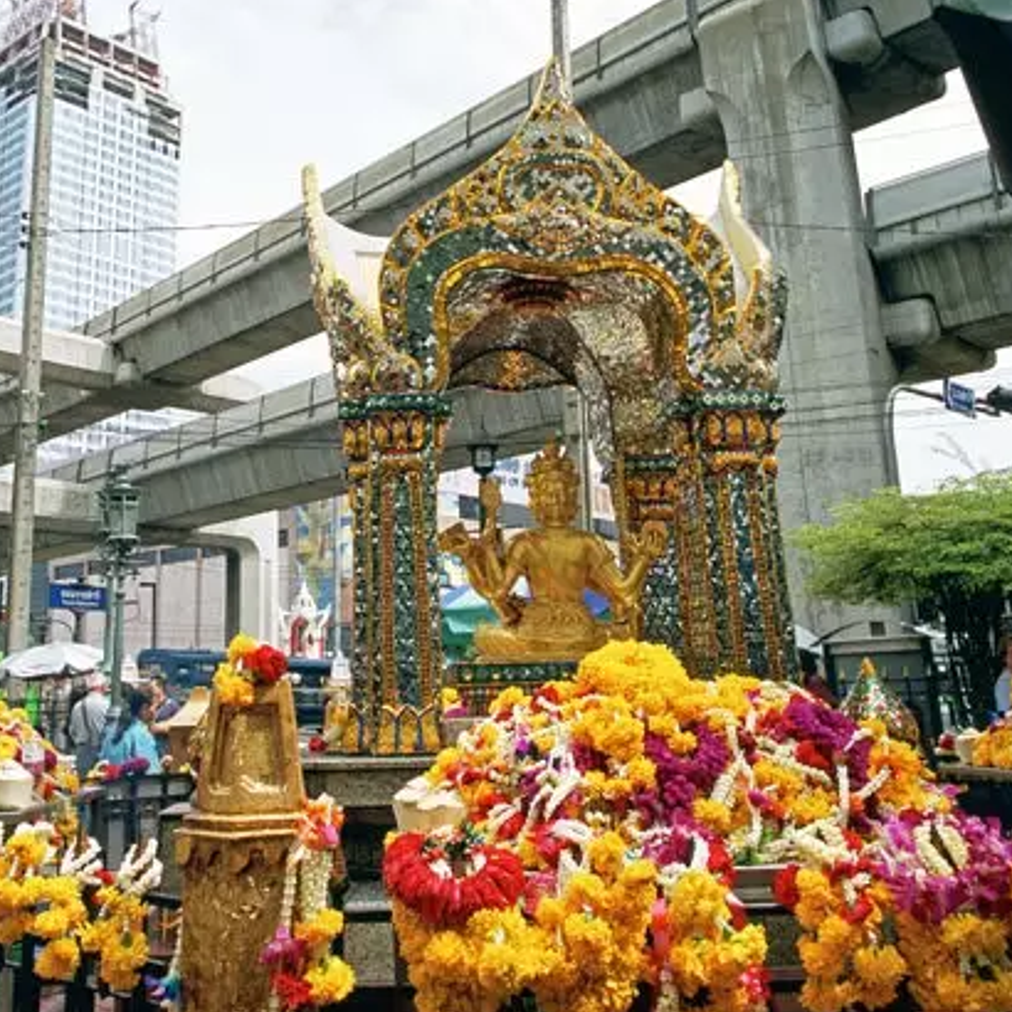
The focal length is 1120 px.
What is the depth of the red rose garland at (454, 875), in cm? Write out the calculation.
Edges: (384, 881), (527, 881)
Actual span: about 37.8 cm
Apparent span = 527 - 384 = 143 px
Distance = focal length * actual span / apparent span = 1120 * 37.8 / 143 = 296.1 cm
